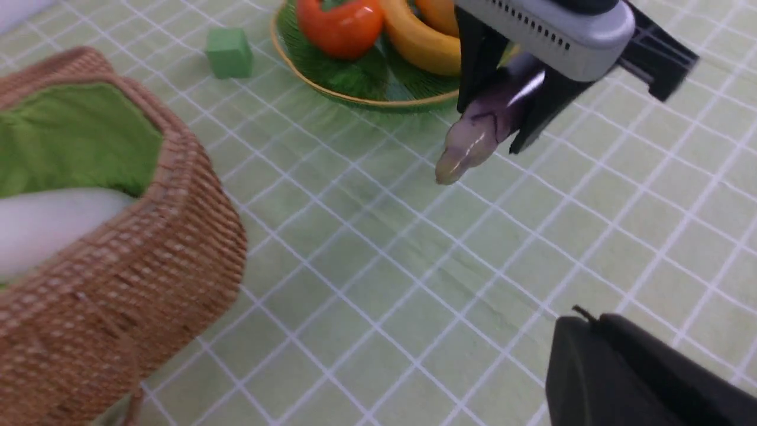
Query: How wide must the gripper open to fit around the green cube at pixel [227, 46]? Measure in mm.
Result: ~42mm.
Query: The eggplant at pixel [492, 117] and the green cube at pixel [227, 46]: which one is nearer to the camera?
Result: The eggplant.
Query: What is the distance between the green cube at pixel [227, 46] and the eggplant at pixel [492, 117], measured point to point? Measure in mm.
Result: ~294mm.
